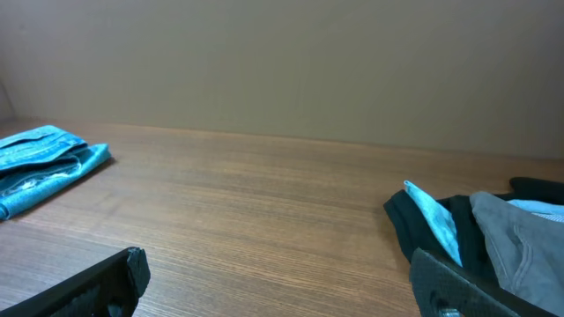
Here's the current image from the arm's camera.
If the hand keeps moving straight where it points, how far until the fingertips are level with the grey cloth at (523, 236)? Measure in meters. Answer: 0.182m
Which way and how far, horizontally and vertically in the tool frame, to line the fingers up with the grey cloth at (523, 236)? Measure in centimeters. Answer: Right by 27.2cm, then down by 14.1cm
